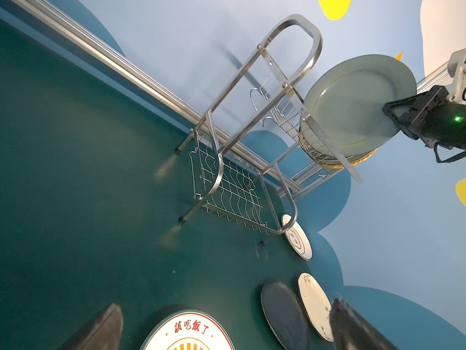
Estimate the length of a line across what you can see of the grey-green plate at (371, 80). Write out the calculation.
Physical span ≈ 17.8 cm
Opposite edges: (337, 64), (394, 134)
Apparent span = sqrt((394 - 337)^2 + (134 - 64)^2) = 90 px
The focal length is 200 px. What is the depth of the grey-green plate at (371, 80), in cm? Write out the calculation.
Depth = focal length * physical span / apparent span = 200 * 17.8 / 90 = 39.6 cm
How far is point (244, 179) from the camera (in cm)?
79.3
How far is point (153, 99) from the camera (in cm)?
57.6
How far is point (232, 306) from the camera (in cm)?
43.8
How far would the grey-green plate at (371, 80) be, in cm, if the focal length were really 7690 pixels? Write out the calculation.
Depth = focal length * physical span / apparent span = 7690 * 17.8 / 90 = 1520.9 cm
